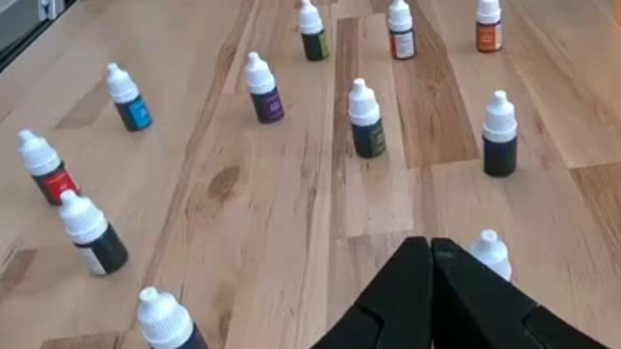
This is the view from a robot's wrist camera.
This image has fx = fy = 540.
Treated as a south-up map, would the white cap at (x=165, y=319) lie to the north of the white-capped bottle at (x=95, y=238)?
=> Yes
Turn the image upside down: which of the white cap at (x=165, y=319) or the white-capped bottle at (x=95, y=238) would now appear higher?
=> The white cap
